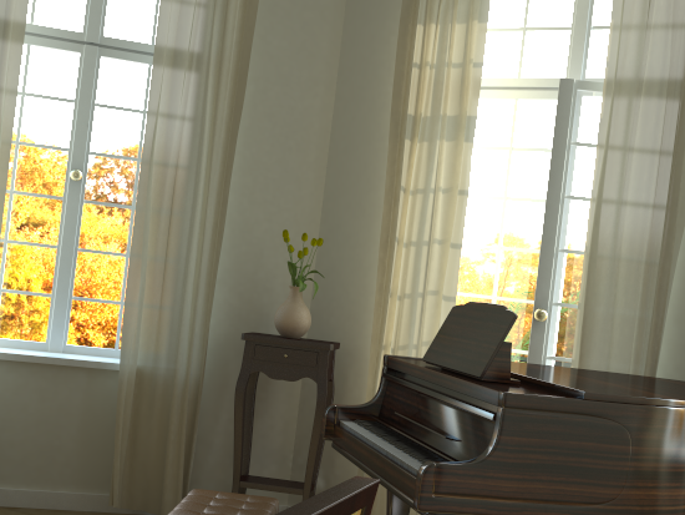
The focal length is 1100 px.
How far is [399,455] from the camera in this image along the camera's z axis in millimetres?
4000

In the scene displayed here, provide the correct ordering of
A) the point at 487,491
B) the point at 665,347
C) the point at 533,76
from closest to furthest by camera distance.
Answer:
the point at 487,491
the point at 665,347
the point at 533,76

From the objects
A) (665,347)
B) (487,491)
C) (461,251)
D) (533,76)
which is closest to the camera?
(487,491)

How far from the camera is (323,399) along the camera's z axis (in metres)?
6.10

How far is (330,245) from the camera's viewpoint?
6.62 m

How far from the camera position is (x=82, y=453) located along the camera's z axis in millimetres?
6360

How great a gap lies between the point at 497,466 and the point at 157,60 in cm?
362

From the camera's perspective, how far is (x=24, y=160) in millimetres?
6605

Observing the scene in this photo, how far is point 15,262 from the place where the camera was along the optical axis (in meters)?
6.59

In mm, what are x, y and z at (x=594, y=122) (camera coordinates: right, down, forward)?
(1358, -724, 5908)

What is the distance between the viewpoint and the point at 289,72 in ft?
21.8

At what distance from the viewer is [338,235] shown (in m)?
6.60

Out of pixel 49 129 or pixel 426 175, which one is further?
pixel 49 129

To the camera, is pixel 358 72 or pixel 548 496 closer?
pixel 548 496

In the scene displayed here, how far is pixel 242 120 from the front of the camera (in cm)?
657

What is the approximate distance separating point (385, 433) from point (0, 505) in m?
2.77

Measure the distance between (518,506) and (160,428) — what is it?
3.20 m

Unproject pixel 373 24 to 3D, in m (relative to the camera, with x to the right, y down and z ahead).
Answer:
(0.18, -1.38, 6.60)

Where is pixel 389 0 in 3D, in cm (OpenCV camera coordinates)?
(28, -151, 655)

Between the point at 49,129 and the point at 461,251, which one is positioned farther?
the point at 49,129

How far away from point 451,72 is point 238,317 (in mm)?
1890

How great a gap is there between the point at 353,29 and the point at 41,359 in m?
2.64

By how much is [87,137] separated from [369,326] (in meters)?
2.01
